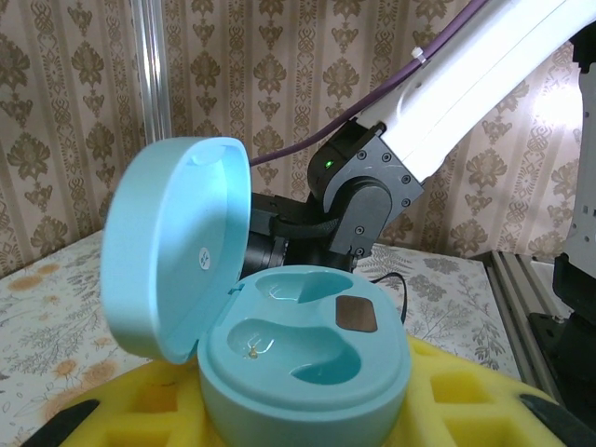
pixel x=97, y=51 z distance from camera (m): 0.643
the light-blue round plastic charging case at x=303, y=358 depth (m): 0.070
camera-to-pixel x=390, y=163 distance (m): 0.245
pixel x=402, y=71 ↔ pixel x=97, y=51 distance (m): 0.615
